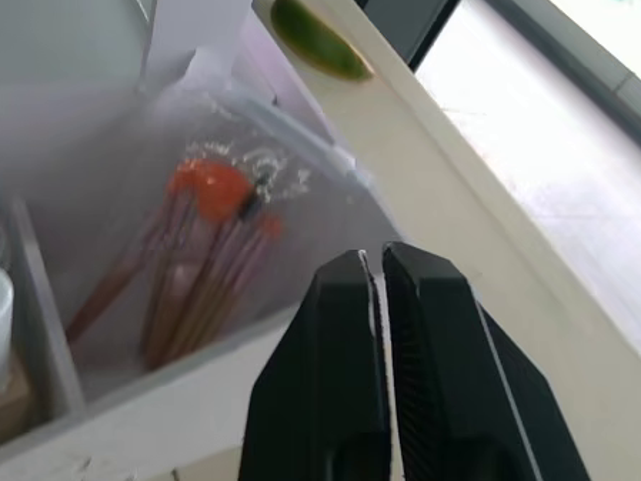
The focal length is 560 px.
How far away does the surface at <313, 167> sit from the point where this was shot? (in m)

It's roughly 0.249 m from the lens.

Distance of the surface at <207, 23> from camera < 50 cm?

Yep

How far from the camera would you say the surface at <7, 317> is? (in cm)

It's 16.6 cm away.

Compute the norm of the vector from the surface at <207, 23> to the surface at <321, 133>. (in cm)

Close to 7.0 cm.

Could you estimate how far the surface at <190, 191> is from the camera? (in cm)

The depth is 25.3 cm.

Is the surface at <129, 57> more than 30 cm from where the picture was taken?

Nope

